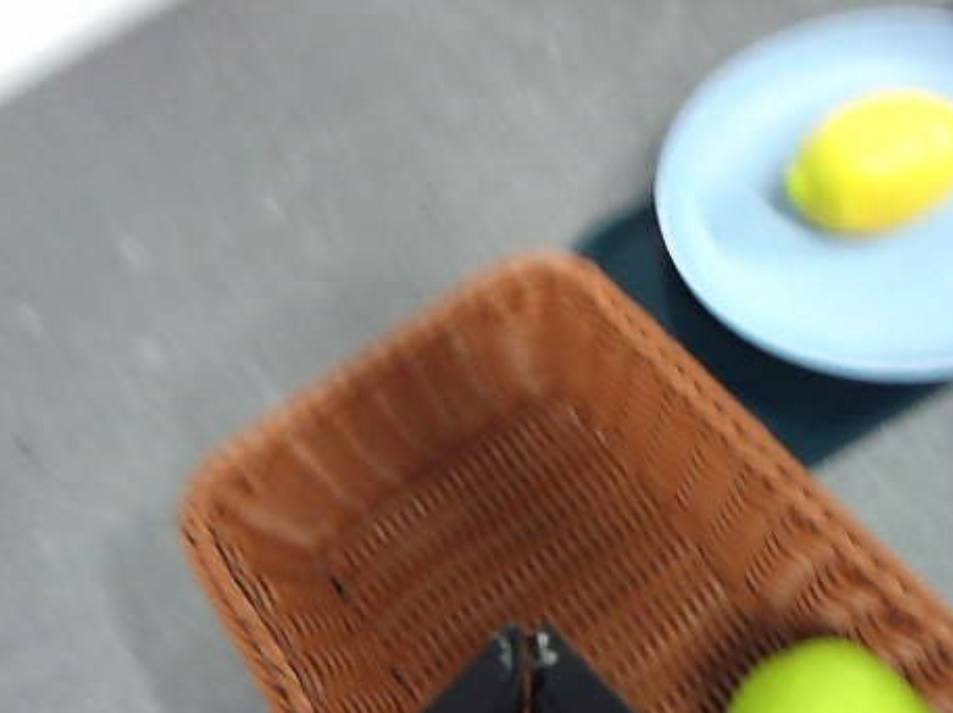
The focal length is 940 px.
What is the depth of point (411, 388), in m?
0.40
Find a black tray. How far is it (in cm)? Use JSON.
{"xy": [814, 411], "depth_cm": 40.6}
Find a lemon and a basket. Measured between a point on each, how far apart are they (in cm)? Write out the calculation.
Lemon: at (883, 157), depth ~ 39.2 cm
Basket: at (526, 459), depth ~ 41.4 cm
Offset in the image plane ~ 19.3 cm
Depth offset = 41.4 - 39.2 = 2.2 cm
Distance = sqrt(offset in the image plane**2 + depth offset**2) = sqrt(19.3**2 + 2.2**2) = 19.4 cm
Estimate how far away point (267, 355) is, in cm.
47.6
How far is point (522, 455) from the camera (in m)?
0.42
